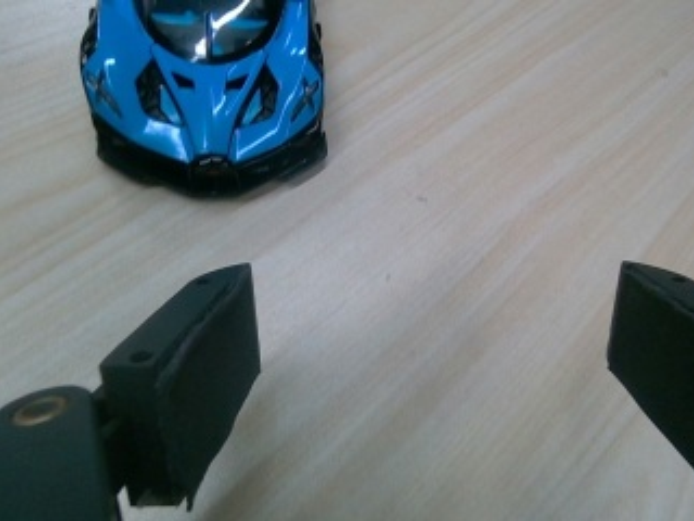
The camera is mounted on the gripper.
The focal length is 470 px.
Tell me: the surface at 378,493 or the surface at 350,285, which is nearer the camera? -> the surface at 378,493
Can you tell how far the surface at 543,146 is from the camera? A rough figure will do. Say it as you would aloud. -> seven inches
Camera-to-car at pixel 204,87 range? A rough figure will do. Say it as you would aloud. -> five inches
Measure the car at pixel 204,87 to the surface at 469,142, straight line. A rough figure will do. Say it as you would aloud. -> four inches
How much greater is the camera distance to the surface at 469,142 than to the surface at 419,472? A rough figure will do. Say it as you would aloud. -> two inches
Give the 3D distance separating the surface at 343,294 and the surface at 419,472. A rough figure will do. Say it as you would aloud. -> two inches
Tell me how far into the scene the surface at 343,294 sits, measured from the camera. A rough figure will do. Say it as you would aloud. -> six inches
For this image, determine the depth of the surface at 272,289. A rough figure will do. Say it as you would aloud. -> five inches
